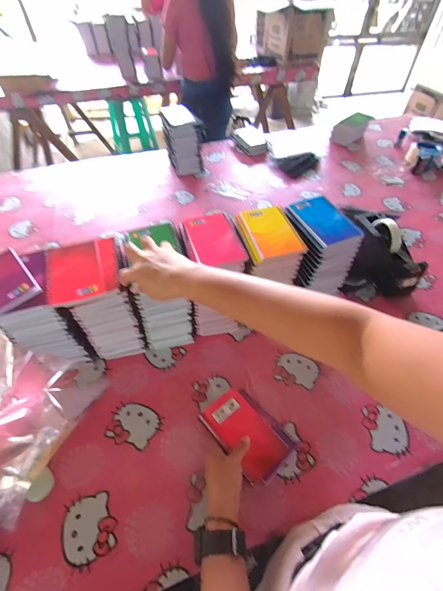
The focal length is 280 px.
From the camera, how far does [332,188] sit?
37.66 inches

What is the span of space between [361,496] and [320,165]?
3.265 feet

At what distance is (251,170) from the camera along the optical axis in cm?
103.9

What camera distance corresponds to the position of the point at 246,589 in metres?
0.316

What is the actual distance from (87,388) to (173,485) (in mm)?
237

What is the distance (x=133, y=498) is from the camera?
432 millimetres

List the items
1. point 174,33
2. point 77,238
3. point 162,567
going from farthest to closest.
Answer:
point 174,33, point 77,238, point 162,567

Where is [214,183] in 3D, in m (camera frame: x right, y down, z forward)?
(-0.026, -0.388, 0.975)

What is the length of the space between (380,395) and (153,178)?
1.009 metres

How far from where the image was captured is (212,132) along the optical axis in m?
1.759

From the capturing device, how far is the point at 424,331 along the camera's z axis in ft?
0.846

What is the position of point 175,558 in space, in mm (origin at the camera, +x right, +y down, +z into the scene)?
(-64, 366, 390)

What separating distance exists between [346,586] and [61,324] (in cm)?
47.2

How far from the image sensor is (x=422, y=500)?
1.925 ft

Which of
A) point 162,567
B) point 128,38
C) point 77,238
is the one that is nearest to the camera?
point 162,567

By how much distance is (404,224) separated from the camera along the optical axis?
83.8 cm

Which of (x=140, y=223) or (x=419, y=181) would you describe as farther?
(x=419, y=181)

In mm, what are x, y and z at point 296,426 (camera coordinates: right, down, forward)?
(132, 231, 493)

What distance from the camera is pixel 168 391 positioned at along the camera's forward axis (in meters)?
0.531

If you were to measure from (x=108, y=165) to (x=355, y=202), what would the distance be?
35.66 inches

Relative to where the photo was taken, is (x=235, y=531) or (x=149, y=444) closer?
(x=235, y=531)

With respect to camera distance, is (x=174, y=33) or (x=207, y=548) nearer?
(x=207, y=548)

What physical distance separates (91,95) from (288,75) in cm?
133.6
